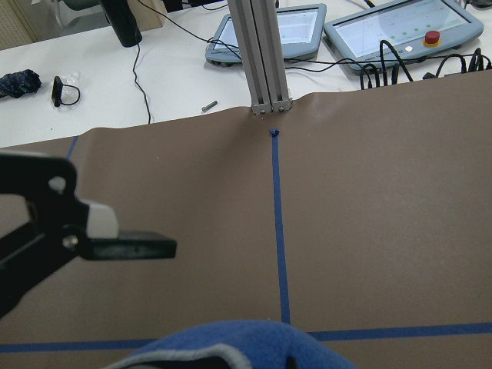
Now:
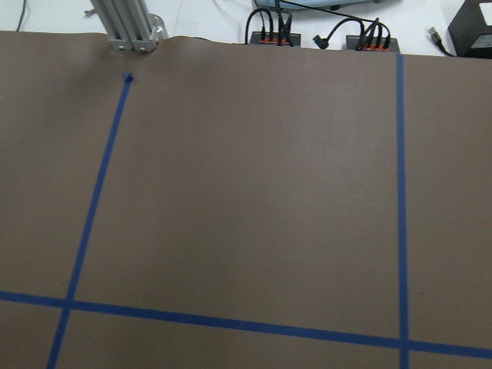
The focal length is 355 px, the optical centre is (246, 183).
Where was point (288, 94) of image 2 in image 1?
[429, 114]
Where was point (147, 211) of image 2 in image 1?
[335, 234]
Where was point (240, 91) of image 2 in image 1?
[382, 121]
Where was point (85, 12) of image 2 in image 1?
[202, 108]
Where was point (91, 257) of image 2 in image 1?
[293, 287]
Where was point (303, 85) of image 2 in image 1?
[440, 105]
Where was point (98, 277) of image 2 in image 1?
[308, 305]
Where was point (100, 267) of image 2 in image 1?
[306, 295]
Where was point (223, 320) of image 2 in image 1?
[465, 326]
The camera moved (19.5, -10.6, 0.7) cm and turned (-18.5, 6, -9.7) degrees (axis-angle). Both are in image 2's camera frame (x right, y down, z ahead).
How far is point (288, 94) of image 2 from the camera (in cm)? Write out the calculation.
Same point in image 1: (429, 114)
Lens distortion: small
Corrected for the turn = (429, 114) rotated by (18.5, -6, 9.7) degrees = (420, 23)
Disparity in x = 420 - 288 = 132 px
Pixels from centre = 420 - 246 = 174 px
Depth = (focal length · move right - pixels from centre · move ahead) / disparity = (355 · 19.5 - 174 · 0.7) / 132 = (6922.5 - 121.8) / 132 = 6800.7 / 132 = 51.5 cm
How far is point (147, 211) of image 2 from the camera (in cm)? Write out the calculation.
Same point in image 1: (335, 234)
Lens distortion: small
Corrected for the turn = (335, 234) rotated by (18.5, -6, 9.7) degrees = (296, 130)
Disparity in x = 296 - 147 = 149 px
Pixels from centre = 296 - 246 = 50 px
Depth = (focal length · move right - pixels from centre · move ahead) / disparity = (355 · 19.5 - 50 · 0.7) / 149 = (6922.5 - 35) / 149 = 6887.5 / 149 = 46.2 cm
